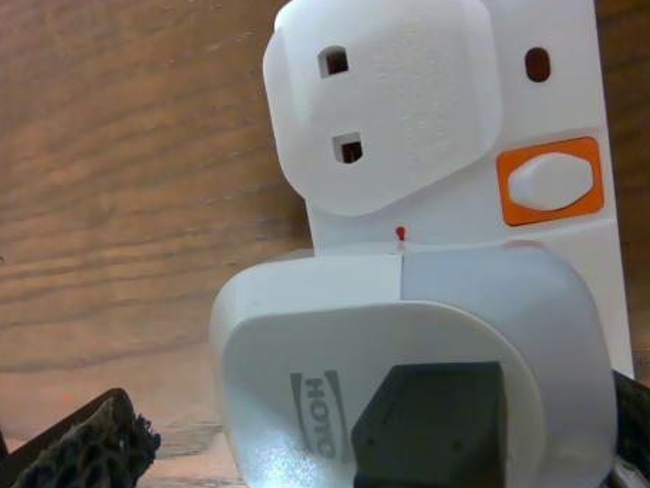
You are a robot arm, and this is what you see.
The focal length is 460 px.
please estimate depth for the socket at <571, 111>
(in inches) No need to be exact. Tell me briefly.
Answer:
Roughly 4 inches from the viewpoint.
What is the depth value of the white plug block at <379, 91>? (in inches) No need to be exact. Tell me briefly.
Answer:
It's about 4 inches away.
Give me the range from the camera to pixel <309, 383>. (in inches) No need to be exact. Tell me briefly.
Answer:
3 inches from the camera.
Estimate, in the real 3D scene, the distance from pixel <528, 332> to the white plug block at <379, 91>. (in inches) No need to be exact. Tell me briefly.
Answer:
About 2 inches.
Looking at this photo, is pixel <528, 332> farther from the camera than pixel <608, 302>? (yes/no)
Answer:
no
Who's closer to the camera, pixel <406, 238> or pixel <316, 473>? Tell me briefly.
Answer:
Pixel <316, 473> is closer.
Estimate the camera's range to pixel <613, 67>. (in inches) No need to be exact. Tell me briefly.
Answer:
I'd say 4 inches.
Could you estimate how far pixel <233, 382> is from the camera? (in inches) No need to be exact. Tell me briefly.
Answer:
I'd estimate 3 inches.
